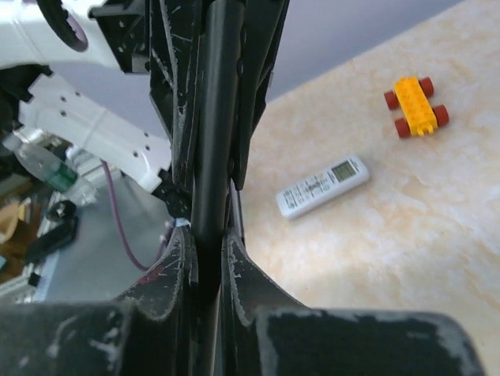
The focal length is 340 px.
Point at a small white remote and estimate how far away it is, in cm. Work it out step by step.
Position in the image: (343, 176)
Edge pixels: (280, 208), (364, 165)
Apparent size = sqrt((364 - 280)^2 + (208 - 165)^2) = 94 px
Physical size ≈ 12.9 cm
Distance from the camera = focal length * physical size / apparent size = 340 * 12.9 / 94 = 46.7 cm
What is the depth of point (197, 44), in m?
0.13
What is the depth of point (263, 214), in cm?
53.7
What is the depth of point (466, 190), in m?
0.39
